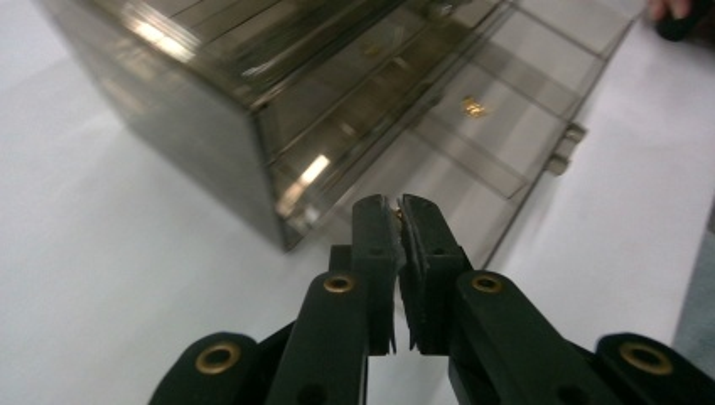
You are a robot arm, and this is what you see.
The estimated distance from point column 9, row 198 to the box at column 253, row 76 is 166 millimetres.
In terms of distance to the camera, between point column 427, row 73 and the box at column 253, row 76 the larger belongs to point column 427, row 73.
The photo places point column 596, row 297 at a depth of 192 millimetres.
